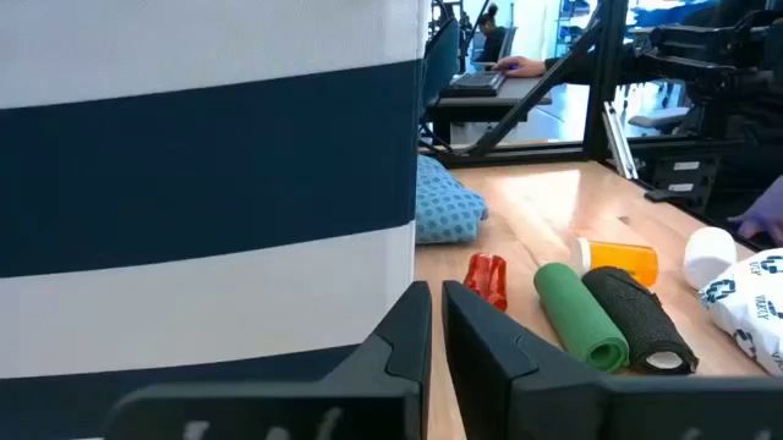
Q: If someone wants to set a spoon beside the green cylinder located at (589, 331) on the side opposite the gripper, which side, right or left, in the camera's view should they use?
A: right
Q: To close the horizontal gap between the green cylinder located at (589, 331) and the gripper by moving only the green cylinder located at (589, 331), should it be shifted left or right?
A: left
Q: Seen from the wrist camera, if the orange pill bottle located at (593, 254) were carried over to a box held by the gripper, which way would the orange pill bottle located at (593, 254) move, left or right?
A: left
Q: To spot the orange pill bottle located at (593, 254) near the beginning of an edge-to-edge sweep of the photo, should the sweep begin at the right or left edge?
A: right
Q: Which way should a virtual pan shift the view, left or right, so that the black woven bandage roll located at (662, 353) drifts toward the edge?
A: left
